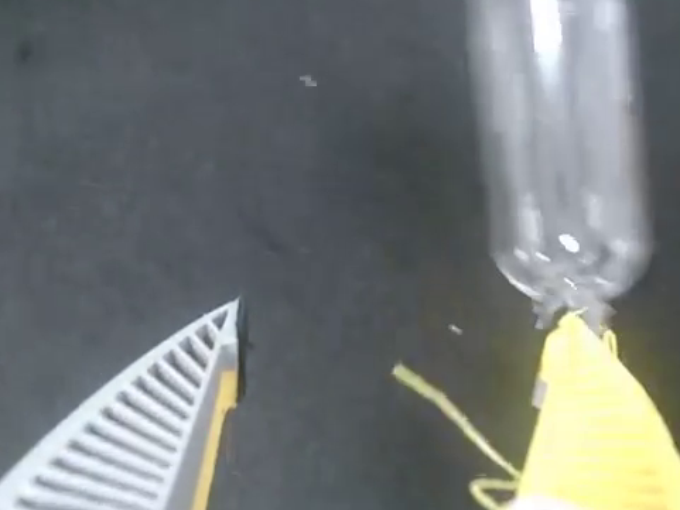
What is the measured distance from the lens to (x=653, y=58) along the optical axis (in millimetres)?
208

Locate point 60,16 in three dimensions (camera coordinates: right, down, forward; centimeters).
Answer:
(-8.7, -7.4, 19.4)

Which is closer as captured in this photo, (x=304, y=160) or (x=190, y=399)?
(x=190, y=399)

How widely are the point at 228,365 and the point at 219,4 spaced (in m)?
0.129

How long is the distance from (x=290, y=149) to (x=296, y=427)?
0.088 m

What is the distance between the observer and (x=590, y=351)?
115 mm

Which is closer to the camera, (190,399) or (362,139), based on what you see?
(190,399)

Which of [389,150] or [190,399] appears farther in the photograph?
[389,150]

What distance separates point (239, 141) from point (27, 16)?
2.98 inches

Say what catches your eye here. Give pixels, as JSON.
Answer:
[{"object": "bottle", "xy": [563, 112]}]

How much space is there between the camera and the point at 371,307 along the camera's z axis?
20.4 cm

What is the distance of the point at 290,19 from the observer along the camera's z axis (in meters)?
0.199

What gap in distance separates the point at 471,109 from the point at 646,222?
6.7 centimetres

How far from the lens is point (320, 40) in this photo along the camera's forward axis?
0.200 metres

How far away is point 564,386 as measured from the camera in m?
0.107

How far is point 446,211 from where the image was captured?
8.06 inches

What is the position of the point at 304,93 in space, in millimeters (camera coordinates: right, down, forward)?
(-11, -51, 200)

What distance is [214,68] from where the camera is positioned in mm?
198
